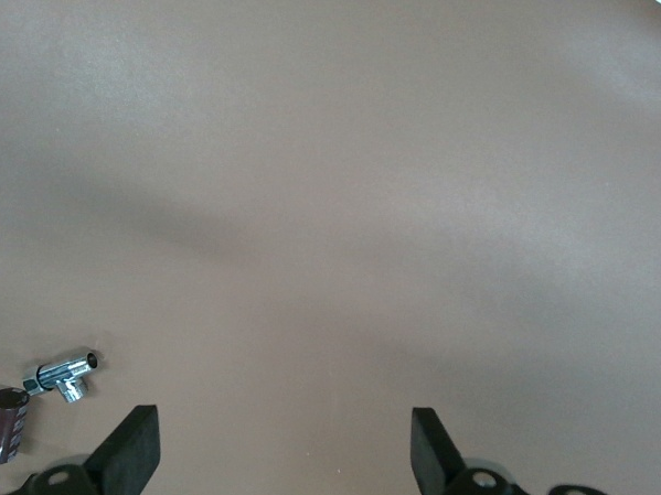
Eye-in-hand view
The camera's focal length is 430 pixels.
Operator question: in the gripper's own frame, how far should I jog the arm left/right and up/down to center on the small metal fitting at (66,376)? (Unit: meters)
left 0.20 m; down 0.05 m
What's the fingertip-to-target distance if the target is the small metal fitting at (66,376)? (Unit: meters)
0.28 m
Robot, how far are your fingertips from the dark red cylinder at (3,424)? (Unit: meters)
0.33 m
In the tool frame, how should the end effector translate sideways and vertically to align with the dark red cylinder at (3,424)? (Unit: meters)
left 0.26 m; down 0.09 m
